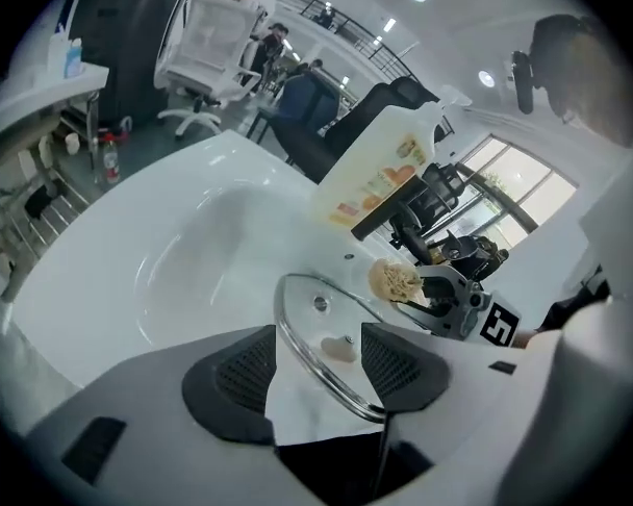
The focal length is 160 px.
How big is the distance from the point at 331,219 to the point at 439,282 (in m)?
0.20

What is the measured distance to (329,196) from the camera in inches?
9.33

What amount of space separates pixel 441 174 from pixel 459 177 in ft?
0.68

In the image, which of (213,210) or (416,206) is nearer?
(213,210)

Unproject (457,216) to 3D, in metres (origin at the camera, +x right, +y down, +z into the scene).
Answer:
(3.789, -0.965, 3.310)

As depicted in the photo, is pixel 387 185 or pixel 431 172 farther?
pixel 431 172

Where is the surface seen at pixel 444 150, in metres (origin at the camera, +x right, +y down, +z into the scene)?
(4.537, -3.620, 4.018)

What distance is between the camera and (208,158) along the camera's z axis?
195mm

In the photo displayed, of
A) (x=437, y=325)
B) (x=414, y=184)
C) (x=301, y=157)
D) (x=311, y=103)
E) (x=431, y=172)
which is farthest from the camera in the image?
(x=431, y=172)

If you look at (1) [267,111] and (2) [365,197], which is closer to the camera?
(2) [365,197]

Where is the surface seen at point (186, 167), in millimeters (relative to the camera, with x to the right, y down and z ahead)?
(-177, -115, 162)

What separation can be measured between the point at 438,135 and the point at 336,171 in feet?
2.96

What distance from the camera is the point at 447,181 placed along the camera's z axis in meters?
1.14

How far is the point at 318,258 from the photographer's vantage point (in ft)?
1.05

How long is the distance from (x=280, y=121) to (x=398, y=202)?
2.071ft

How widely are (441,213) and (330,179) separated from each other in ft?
5.39

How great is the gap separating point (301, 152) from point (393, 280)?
0.54 m

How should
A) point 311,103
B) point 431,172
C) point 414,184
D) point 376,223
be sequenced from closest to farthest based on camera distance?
point 414,184 → point 376,223 → point 311,103 → point 431,172

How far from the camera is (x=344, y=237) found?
309 mm

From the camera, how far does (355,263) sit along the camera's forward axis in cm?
33.8

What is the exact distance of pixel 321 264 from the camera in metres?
0.33

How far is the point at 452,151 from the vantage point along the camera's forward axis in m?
3.75

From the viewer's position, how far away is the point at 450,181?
1.14m
